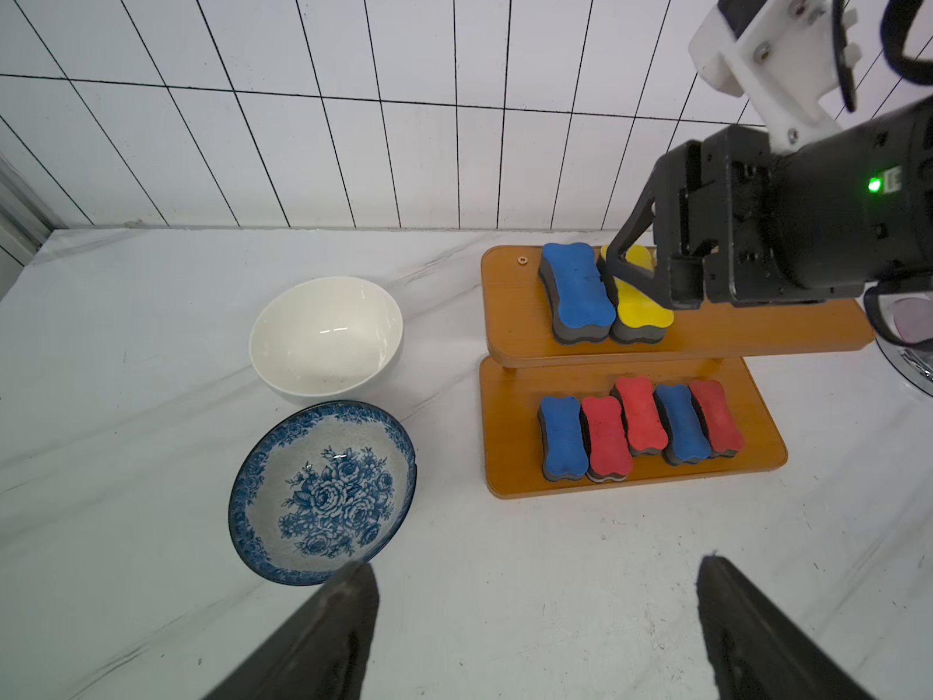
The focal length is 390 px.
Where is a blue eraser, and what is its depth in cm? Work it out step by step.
Position in the image: (561, 431)
Edges: (559, 397), (567, 478)
Size in the image = sqrt((567 - 559)^2 + (478 - 397)^2) = 81 px
Physical size ≈ 6.7 cm
Distance = focal length * physical size / size in the image = 390 * 6.7 / 81 = 32.3 cm
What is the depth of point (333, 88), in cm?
39.5
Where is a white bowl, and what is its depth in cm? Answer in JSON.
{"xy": [325, 339], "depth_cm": 37.5}
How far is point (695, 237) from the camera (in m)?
0.156
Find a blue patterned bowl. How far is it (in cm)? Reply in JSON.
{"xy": [325, 485], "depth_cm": 31.1}
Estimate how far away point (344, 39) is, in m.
0.368
